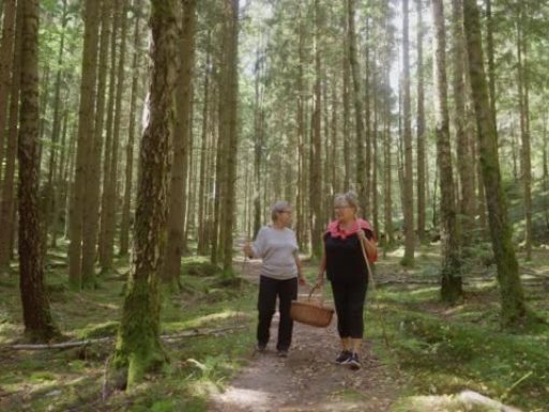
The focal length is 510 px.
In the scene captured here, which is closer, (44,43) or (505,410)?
(505,410)

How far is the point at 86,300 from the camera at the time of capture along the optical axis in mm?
13490

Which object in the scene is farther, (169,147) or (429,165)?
(429,165)

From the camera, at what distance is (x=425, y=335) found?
27.6 feet

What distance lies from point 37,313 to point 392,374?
610 cm

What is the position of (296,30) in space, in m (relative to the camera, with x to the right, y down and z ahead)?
(1.19, -9.21, 26.74)

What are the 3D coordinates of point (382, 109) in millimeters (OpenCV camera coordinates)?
(8035, -7152, 37534)

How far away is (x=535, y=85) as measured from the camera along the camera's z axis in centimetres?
1813

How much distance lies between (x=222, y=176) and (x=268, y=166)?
84.5 ft

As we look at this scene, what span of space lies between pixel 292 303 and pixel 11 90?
38.5 feet

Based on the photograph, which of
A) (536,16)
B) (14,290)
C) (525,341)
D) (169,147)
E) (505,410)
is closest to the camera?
(505,410)

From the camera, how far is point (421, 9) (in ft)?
72.2

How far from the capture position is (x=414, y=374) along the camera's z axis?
6349mm

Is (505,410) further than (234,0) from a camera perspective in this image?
No

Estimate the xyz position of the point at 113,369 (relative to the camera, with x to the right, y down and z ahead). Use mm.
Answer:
(-1907, 1951, 6176)

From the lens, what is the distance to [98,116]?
16201 mm

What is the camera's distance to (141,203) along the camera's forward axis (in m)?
6.02

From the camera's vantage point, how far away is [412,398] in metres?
5.18

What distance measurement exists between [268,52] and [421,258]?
14102 mm

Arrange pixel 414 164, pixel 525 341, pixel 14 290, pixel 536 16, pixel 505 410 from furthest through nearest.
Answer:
pixel 414 164 → pixel 536 16 → pixel 14 290 → pixel 525 341 → pixel 505 410

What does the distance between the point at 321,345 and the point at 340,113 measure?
103ft

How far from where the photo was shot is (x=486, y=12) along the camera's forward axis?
1319 centimetres

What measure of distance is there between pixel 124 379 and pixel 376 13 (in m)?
24.0
